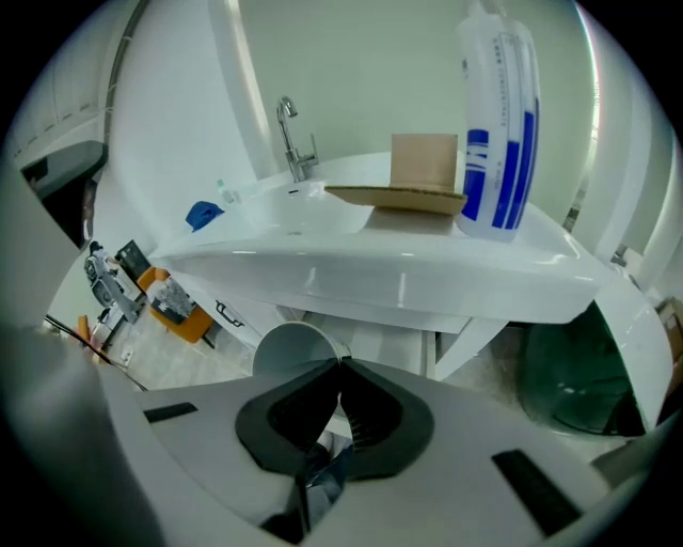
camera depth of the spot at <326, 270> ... 112 mm
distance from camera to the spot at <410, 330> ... 327 mm
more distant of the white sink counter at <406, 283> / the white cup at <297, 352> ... the white cup
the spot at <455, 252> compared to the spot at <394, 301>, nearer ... the spot at <455, 252>
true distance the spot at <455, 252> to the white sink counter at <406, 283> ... 34 mm
